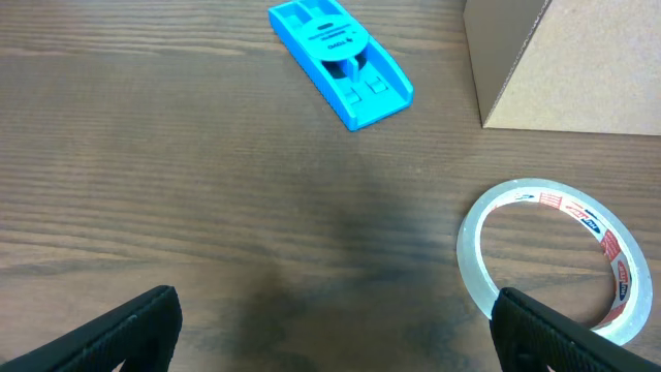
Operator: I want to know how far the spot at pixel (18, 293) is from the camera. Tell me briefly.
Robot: Depth: 185 mm.
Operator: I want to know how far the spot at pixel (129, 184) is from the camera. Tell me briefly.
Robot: Depth: 219 mm.
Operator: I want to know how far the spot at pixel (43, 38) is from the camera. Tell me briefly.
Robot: Depth: 304 mm.
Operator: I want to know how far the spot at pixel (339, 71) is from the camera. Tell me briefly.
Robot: Depth: 249 mm.
